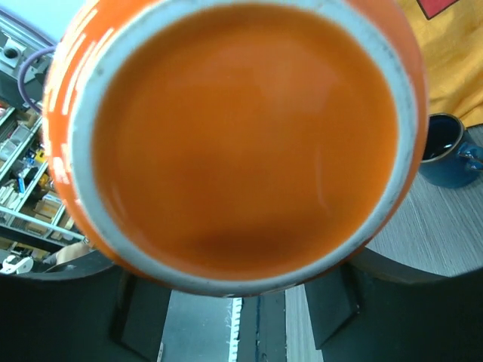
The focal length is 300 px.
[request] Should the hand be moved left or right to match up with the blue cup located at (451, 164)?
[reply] Pretty sure it's right.
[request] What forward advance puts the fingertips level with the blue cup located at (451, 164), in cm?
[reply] About 13.2 centimetres along the axis.
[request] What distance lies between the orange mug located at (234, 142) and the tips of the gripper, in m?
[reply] roughly 0.088 metres
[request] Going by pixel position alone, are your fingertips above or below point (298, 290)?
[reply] In the image, the fingertips are above point (298, 290).
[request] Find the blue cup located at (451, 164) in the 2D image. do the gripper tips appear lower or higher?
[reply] The gripper tips are lower in the 2D image.
